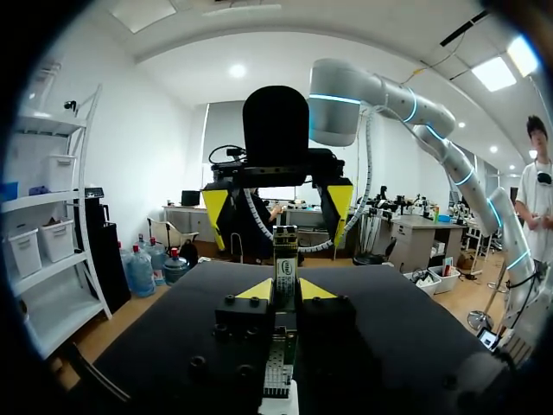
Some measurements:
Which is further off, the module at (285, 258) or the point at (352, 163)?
The point at (352, 163)

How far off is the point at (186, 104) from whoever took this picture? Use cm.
~246.0cm

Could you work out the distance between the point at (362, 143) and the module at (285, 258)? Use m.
~3.204m

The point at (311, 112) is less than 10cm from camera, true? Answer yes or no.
No

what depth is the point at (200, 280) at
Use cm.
~44.2cm

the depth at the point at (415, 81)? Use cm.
~141.1cm

